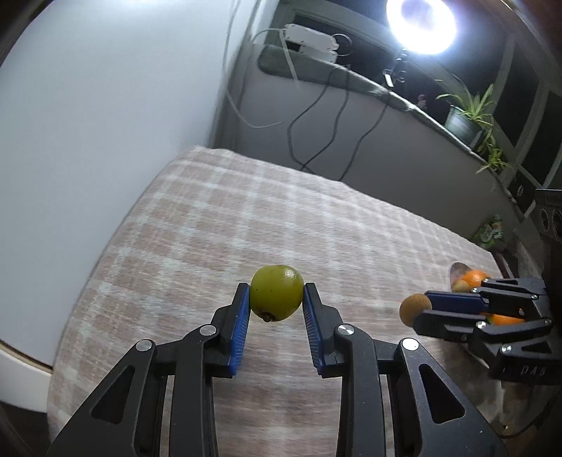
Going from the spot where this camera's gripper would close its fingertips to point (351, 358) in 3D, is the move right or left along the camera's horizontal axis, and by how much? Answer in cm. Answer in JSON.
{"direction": "right", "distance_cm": 2.6}

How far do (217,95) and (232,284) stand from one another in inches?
16.49

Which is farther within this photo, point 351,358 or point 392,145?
point 392,145

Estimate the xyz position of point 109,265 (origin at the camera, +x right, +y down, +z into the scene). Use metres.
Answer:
(-0.142, 0.027, 0.141)

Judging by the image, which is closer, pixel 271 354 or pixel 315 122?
pixel 271 354

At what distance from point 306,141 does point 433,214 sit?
59.0 cm

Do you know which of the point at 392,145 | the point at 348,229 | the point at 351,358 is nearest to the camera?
the point at 351,358

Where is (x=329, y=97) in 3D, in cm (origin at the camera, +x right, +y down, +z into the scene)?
(13.2, -33.8, 45.0)

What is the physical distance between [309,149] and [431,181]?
449 millimetres

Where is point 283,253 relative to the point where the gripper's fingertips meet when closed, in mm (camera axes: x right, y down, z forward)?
(7, -15, 74)

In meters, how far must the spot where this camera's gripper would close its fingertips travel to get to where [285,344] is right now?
0.049

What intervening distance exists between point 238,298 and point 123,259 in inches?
4.73

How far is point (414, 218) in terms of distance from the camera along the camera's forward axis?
1.161 feet

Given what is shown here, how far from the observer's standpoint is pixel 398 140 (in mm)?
515

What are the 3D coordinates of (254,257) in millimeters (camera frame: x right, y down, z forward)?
(-20, 22, 192)

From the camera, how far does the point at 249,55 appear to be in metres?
0.400

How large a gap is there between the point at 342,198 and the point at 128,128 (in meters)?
0.290

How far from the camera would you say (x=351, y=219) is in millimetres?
279

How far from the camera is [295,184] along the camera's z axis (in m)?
0.296

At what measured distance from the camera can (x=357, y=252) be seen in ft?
0.776

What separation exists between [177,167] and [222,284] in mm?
178

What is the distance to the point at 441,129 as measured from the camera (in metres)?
0.463

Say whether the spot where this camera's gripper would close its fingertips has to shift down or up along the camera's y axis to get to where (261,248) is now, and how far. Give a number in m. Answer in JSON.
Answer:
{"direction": "up", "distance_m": 0.021}

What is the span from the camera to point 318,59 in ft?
1.320

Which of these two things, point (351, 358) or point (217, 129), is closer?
point (351, 358)

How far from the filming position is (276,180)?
290mm

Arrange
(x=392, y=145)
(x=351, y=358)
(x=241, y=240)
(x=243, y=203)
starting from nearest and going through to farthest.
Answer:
(x=351, y=358), (x=241, y=240), (x=243, y=203), (x=392, y=145)
